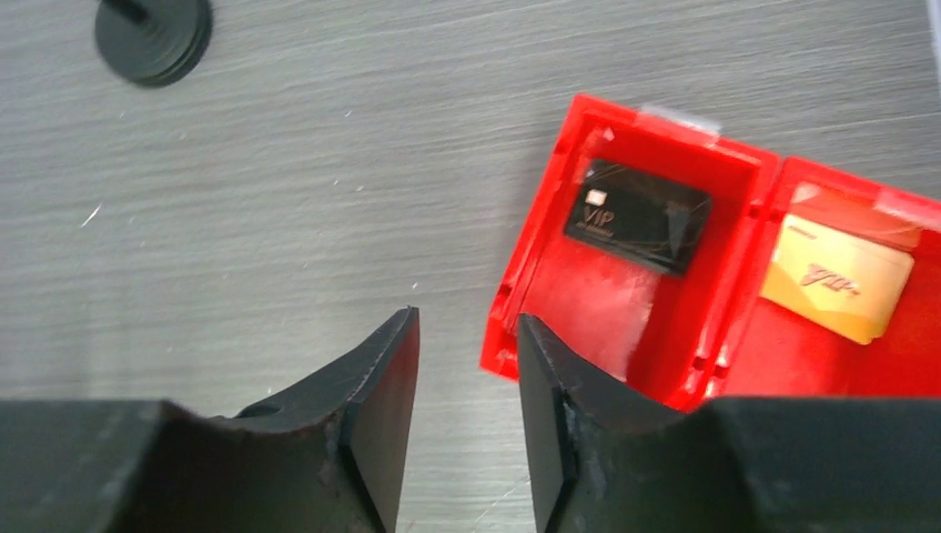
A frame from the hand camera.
measured depth of the red two-compartment bin at (684, 333): 29.3 cm.
the credit card at (838, 274) vs the black VIP card at (638, 215) gripper proximity: The black VIP card.
lateral gap to the red two-compartment bin at (684, 333): Right by 13.2 cm.
